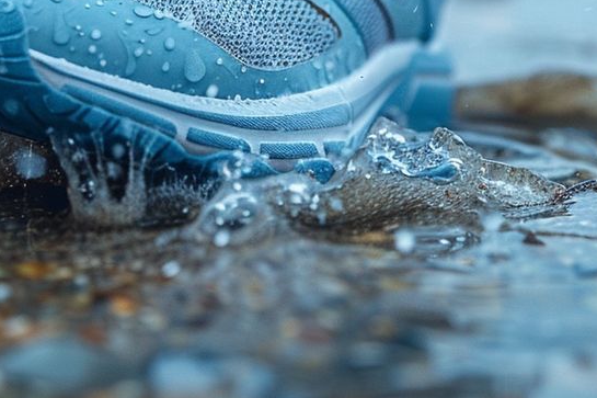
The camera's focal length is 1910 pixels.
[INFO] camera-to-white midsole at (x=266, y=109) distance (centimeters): 62
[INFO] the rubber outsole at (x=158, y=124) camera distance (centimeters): 59
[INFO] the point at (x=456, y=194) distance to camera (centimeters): 61
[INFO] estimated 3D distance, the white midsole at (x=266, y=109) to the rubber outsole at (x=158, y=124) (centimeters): 4
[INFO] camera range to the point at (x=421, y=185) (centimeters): 61
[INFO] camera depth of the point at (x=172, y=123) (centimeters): 60
